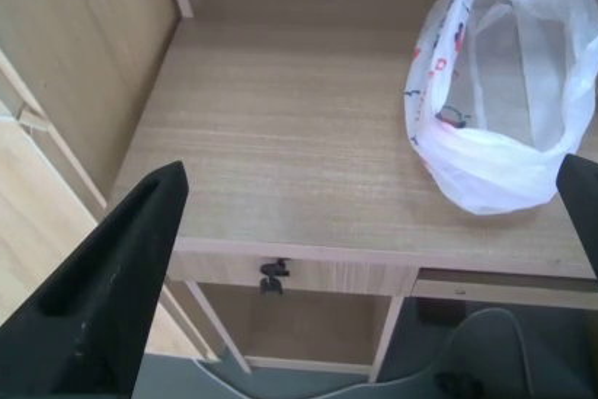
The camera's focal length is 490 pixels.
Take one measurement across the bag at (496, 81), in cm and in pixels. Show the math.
Actual size: about 19.5 cm
Opposite edges: (410, 67), (595, 99)
Apparent size = sqrt((595 - 410)^2 + (99 - 67)^2) = 188 px
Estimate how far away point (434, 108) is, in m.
0.428
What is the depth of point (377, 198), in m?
0.491
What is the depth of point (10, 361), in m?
0.074
